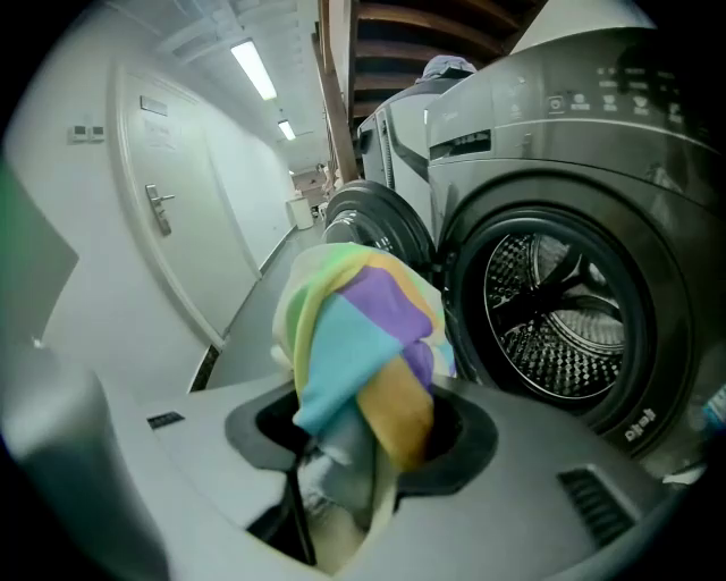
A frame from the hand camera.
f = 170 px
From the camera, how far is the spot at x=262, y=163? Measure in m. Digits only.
2.397
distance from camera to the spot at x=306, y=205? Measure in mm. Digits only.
3697
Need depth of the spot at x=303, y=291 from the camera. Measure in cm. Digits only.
8.1
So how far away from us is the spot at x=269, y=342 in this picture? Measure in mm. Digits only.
972
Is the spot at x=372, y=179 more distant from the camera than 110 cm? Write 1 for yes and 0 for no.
0
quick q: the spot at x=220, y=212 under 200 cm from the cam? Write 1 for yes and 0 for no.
1
